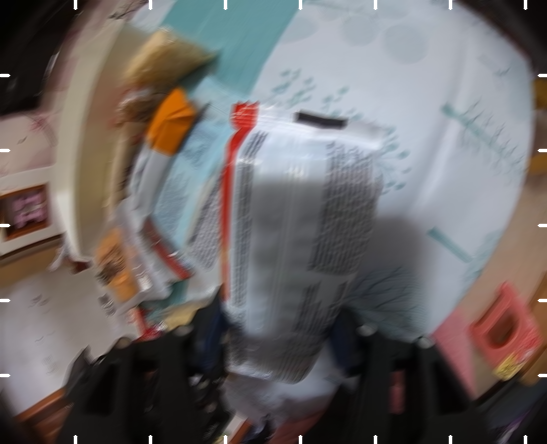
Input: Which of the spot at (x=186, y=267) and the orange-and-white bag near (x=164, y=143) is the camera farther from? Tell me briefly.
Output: It's the spot at (x=186, y=267).
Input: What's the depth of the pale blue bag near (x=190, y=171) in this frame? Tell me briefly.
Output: Roughly 5.3 inches from the viewpoint.
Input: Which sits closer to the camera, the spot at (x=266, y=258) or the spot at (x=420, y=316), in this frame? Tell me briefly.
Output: The spot at (x=266, y=258), by the look of it.
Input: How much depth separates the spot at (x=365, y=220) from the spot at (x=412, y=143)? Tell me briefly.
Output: by 1.4 inches
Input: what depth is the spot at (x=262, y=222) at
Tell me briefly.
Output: About 2.6 inches from the camera.
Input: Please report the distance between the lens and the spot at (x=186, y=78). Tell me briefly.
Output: Roughly 5.9 inches from the viewpoint.
